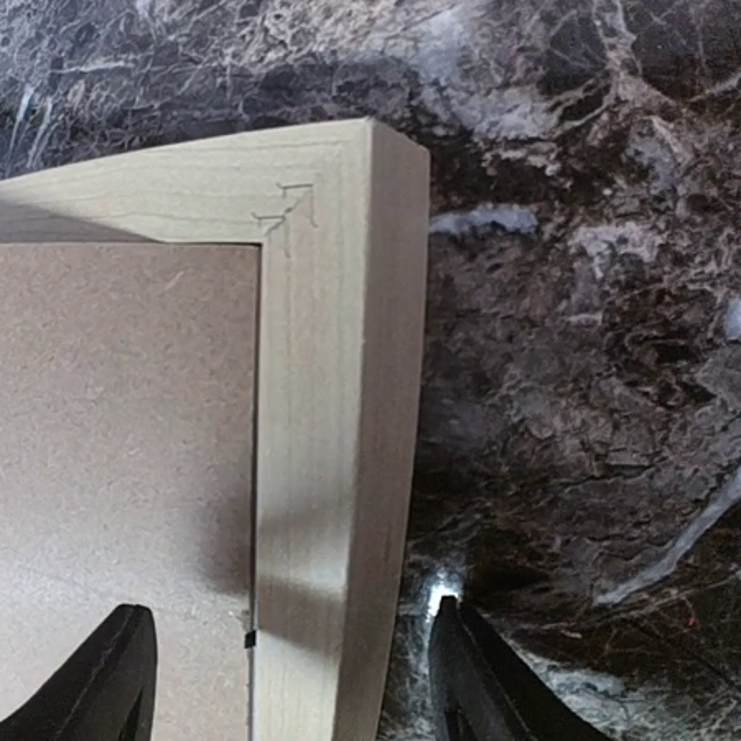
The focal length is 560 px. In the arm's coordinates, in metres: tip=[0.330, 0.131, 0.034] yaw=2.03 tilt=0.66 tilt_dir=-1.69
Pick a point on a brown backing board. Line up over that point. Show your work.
Brown backing board: pixel (18, 440)
Going straight down, the gripper lands at: (293, 632)
Gap right in the image ~ -0.061 m
Gap up in the image ~ 0.029 m
Image right, in the arm's axes = (cos(yaw), sin(yaw)) = (cos(2.03), sin(2.03)) = (-0.443, 0.896)
Image up, in the arm's axes = (-sin(yaw), cos(yaw)) = (-0.896, -0.443)
Move = gap right * image right + gap up * image up = -0.061 * (-0.443, 0.896) + 0.029 * (-0.896, -0.443) = (0.001, -0.068) m
Target = tip + move = (0.330, 0.131) + (0.001, -0.068) = (0.331, 0.063) m
Length of the move = sqrt(0.001**2 + (-0.068)**2) = 0.068 m
Lined up before moving (within 0.02 m)? 0.068 >= 0.02, so no
